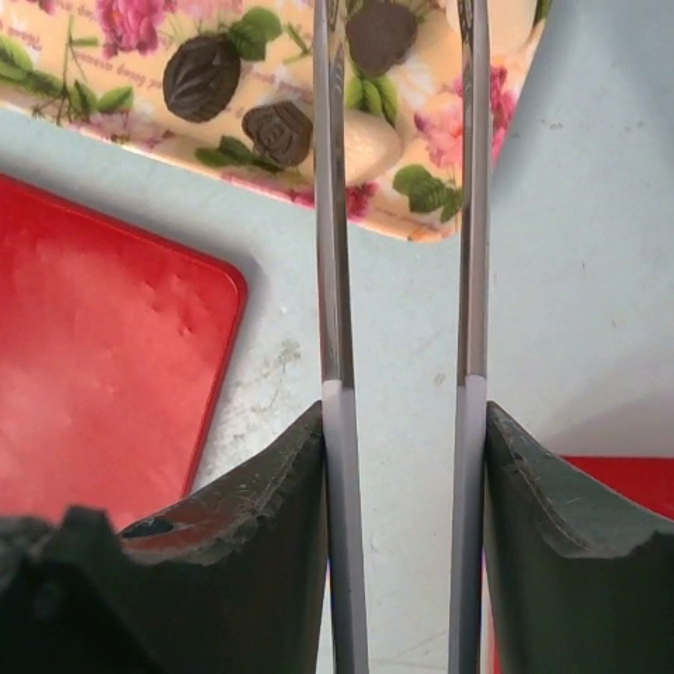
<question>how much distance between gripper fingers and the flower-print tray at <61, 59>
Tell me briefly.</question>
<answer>22.1 cm.</answer>
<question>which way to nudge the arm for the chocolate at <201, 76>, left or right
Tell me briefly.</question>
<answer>Left for the chocolate at <201, 76>.</answer>
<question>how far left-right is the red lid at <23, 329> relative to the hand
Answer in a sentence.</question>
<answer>It comes to 18.4 cm left.</answer>
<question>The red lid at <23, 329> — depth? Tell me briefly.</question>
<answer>Roughly 28.9 cm from the viewpoint.</answer>
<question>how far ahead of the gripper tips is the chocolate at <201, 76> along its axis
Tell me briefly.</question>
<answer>14.6 cm forward.</answer>
